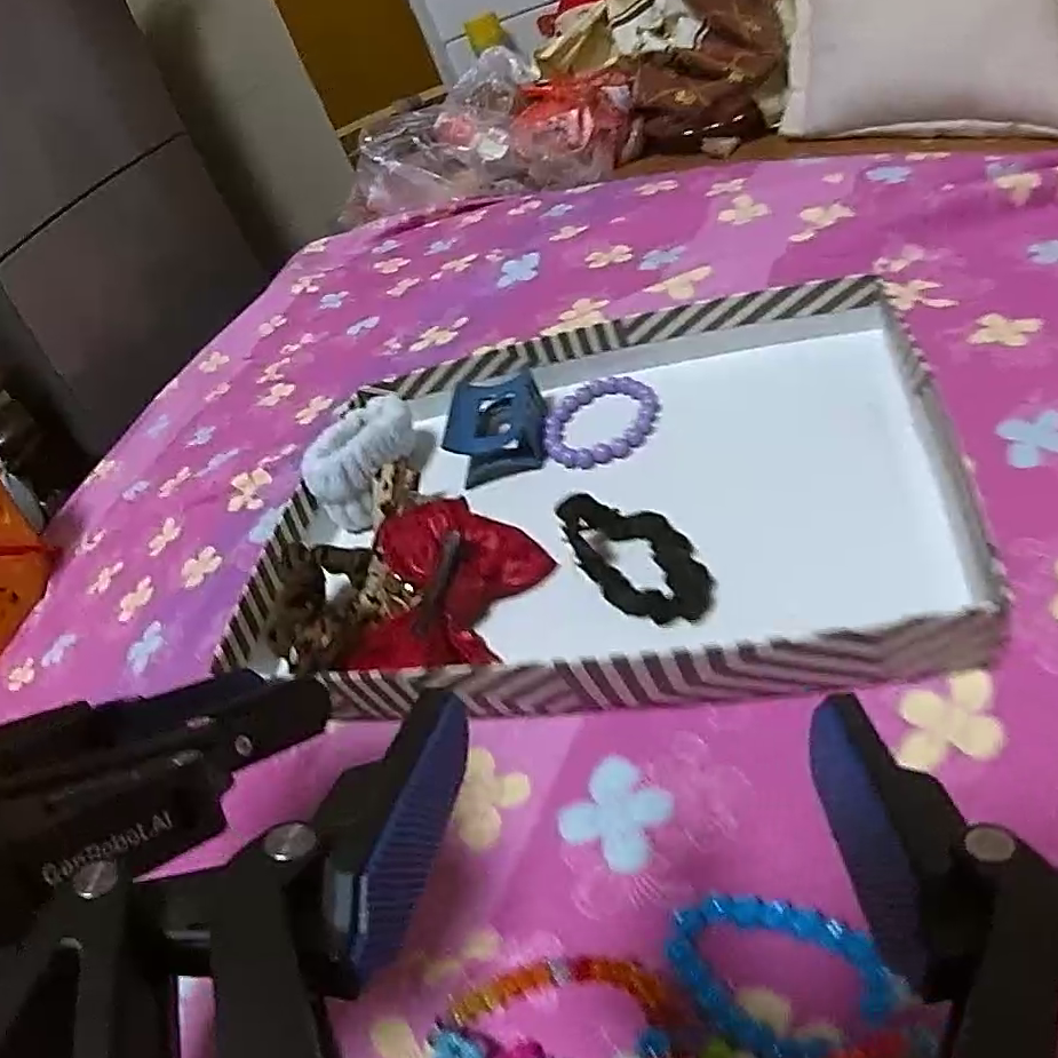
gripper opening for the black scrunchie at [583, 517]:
4.1cm
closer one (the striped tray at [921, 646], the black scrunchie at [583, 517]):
The striped tray
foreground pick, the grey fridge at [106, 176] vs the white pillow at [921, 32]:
The white pillow
